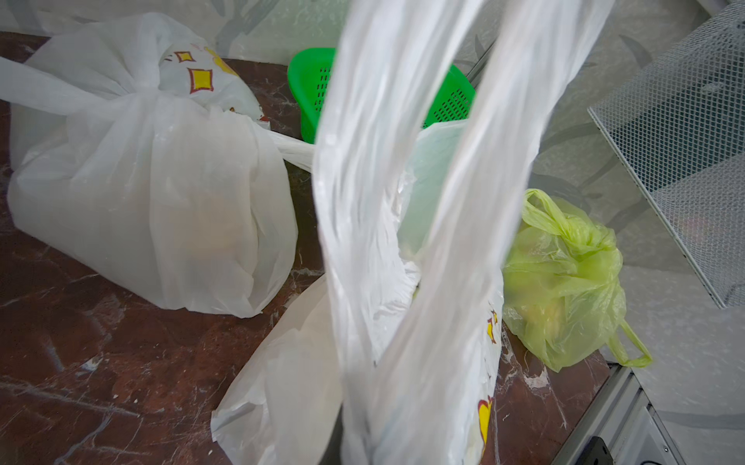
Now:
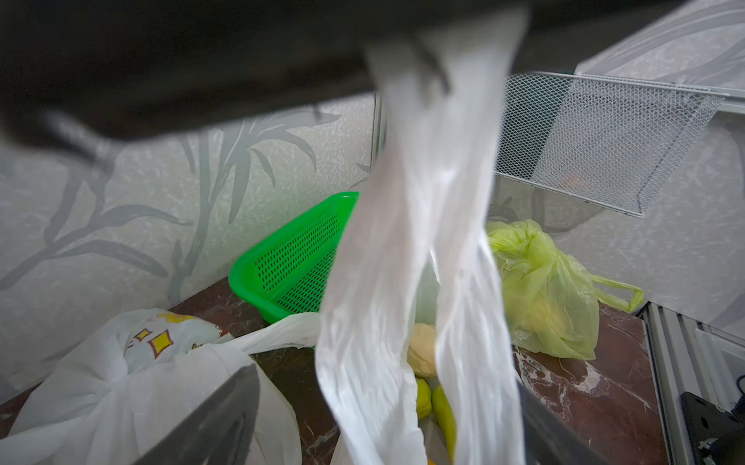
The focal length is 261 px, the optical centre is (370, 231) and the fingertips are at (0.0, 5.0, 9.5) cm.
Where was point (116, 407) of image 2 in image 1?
[139, 114]
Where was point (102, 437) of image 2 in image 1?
[118, 134]
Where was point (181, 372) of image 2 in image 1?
[213, 127]
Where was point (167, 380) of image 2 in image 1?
[196, 124]
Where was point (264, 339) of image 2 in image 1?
[300, 153]
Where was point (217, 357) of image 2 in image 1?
[253, 138]
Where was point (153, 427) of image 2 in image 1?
[170, 164]
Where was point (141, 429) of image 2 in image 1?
[158, 155]
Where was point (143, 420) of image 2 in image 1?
[162, 147]
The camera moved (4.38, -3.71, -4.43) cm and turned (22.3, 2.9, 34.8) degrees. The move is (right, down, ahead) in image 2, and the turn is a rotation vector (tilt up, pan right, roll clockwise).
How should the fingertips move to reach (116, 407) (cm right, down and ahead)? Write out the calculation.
In image 1: (139, 114)
Lens distortion: small, but non-square pixels can throw off triangulation
Depth by eye ≈ 22.3 cm
Right of the camera ≈ -21.8 cm
Down from the camera ≈ 14.2 cm
From the fingertips = (right, down, depth) − fingertips = (-21.8, 14.2, 22.3) − (0.0, 5.0, 9.5) = (-21.8, 9.2, 12.8) cm
Would the fingertips close on that exact spot? no
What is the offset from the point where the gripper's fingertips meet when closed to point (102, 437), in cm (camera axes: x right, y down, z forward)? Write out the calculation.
In image 1: (118, 134)
Lens distortion: small, but non-square pixels can throw off triangulation
Depth by eye ≈ 21.1 cm
Right of the camera ≈ -21.8 cm
Down from the camera ≈ 15.7 cm
From the fingertips = (right, down, depth) − fingertips = (-21.8, 15.7, 21.1) − (0.0, 5.0, 9.5) = (-21.8, 10.7, 11.6) cm
Would the fingertips close on that exact spot? no
